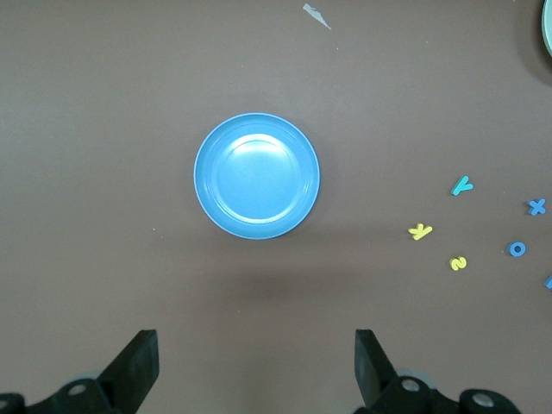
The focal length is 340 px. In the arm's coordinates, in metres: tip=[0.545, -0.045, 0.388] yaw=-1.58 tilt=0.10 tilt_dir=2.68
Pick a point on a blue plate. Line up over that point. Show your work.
Blue plate: pixel (255, 170)
Spot straight below the gripper: (282, 207)
Error right in the picture ≈ -0.043 m
Error up in the picture ≈ 0.061 m
Picture right, in the arm's axes = (cos(yaw), sin(yaw)) = (cos(-1.58), sin(-1.58)) = (-0.009, -1.000)
Picture up, in the arm's axes = (-sin(yaw), cos(yaw)) = (1.000, -0.009)
Move = error right × picture right + error up × picture up = -0.043 × (-0.009, -1.000) + 0.061 × (1.000, -0.009) = (0.061, 0.042) m
Goal = tip + move = (0.545, -0.045) + (0.061, 0.042) = (0.606, -0.003) m
Distance to move = √(0.061² + 0.042²) = 0.074 m
Lined up before the move (within 0.02 m)? 0.074 ≥ 0.02, so no
